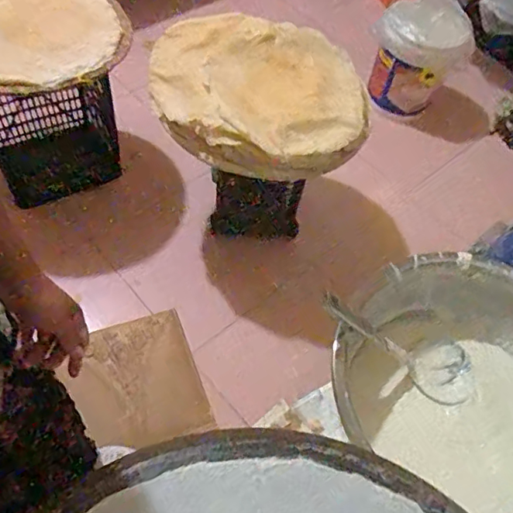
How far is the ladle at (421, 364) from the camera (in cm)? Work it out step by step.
Endpoints: (326, 292), (457, 405)
True size: about 26.0 cm
Apparent size = sqrt((457 - 326)^2 + (405 - 292)^2) = 173 px
Focal length: about 510 px
Depth = focal length * true size / apparent size = 510 * 26.0 / 173 = 76.6 cm
